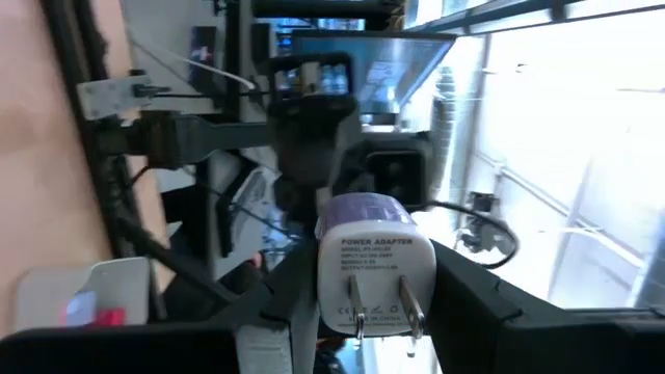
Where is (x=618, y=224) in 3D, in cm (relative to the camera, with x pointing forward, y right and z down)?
(239.0, 203.6, 24.5)

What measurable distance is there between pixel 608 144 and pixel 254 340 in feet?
10.442

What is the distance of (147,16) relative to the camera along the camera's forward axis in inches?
86.64

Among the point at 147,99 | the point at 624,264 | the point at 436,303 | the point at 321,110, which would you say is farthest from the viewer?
the point at 624,264

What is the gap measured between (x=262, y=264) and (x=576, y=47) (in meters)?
2.997

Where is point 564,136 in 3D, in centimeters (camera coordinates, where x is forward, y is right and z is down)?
(289.0, 199.0, -46.9)

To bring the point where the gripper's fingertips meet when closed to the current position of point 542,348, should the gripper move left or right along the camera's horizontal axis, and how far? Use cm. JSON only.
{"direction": "right", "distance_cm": 2.0}

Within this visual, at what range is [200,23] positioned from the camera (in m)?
3.039

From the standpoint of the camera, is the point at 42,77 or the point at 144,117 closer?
the point at 42,77

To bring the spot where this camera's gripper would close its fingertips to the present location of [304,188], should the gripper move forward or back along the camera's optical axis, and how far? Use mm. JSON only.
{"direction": "forward", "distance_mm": 128}

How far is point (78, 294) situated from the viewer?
0.465m

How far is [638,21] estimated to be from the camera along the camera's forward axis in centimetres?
221.6

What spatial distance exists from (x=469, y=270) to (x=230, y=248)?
2.901ft

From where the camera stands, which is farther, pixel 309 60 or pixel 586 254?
pixel 586 254

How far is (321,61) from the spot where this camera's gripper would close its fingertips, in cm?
14.8

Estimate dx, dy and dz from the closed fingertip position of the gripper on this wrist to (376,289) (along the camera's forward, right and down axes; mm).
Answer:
(-27, 0, 5)

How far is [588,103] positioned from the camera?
2624 millimetres

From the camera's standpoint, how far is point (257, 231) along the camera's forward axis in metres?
1.224

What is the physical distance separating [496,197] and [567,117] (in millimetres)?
1252

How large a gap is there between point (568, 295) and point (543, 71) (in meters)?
2.029

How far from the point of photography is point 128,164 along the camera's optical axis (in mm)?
569

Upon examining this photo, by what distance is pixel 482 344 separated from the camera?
0.209 ft

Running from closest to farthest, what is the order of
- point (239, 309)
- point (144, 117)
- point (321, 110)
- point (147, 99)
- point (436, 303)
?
point (239, 309), point (436, 303), point (321, 110), point (144, 117), point (147, 99)

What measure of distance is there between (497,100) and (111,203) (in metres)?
4.181

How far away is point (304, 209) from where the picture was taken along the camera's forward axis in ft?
0.802

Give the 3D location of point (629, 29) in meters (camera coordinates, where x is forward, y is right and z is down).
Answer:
(2.285, 2.014, -1.104)

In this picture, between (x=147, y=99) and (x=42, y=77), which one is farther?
(x=147, y=99)
